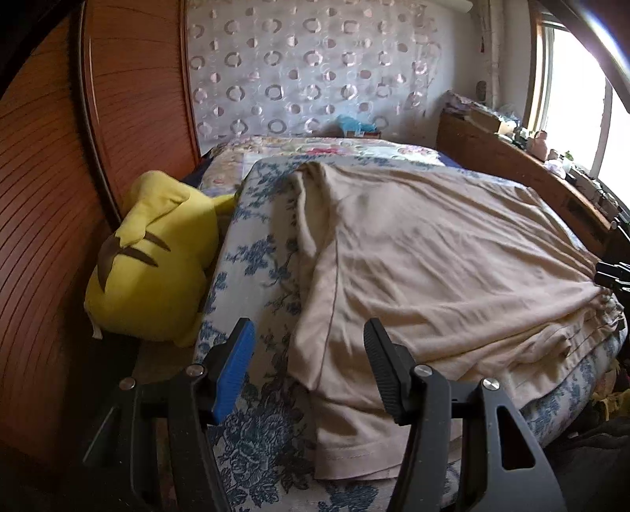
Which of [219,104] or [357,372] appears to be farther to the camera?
[219,104]

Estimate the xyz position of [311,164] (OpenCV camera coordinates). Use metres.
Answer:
(0.005, -0.142, 0.321)

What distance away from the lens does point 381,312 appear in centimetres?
15.7

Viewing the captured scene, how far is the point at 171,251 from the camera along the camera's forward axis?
398mm

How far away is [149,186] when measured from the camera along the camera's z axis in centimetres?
38.4

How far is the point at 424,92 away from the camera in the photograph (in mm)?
1593

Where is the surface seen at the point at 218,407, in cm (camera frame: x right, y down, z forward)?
(-2.8, 4.5, 6.4)

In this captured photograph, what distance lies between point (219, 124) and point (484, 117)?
2.186 m

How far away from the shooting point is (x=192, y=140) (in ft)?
3.247

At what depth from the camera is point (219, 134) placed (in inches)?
70.46

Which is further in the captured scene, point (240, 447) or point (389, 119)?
point (389, 119)

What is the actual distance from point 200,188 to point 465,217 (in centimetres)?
76.2

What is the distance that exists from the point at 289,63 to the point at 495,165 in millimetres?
1761

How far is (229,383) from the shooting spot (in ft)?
0.253

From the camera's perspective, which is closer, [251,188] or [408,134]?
[251,188]

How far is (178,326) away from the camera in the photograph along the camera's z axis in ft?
1.228

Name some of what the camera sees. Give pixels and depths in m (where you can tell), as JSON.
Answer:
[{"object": "yellow plush toy", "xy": [150, 260], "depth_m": 0.342}, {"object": "patterned curtain", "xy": [307, 67], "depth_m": 1.466}, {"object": "beige garment", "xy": [433, 268], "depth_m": 0.189}, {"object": "wooden cupboard", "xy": [47, 205]}, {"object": "bed", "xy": [256, 244], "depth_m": 0.222}]

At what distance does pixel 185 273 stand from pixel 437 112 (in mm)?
2461
